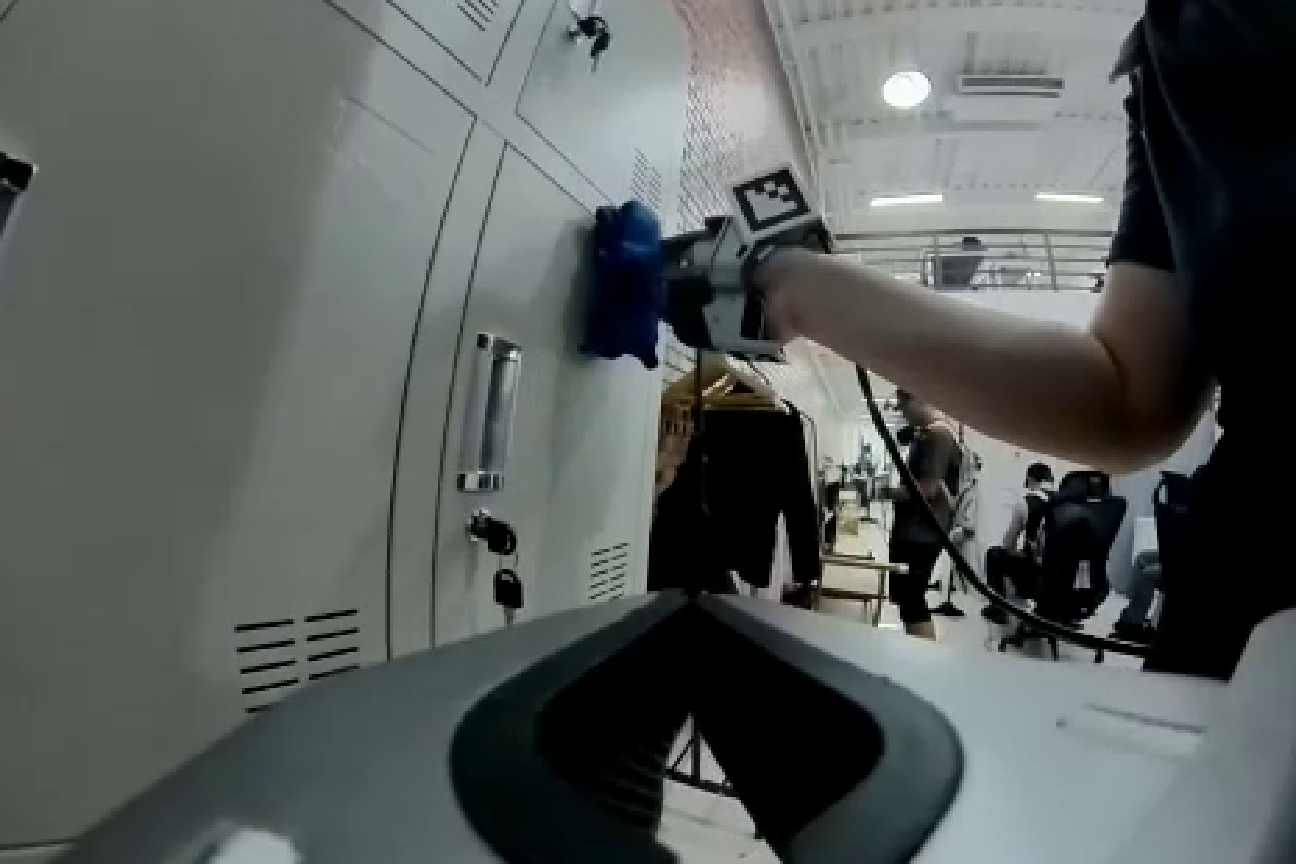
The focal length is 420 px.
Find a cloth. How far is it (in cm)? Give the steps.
Pixel: (625, 282)
Opposite edges: (620, 356), (633, 200)
Size in the image = √((633 − 620)² + (356 − 200)²) = 157 px
True size ≈ 14.3 cm
Distance = focal length × true size / size in the image = 420 × 14.3 / 157 = 38.3 cm
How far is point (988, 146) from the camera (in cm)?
388.4
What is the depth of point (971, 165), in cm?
414.7
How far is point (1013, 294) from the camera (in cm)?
405.9
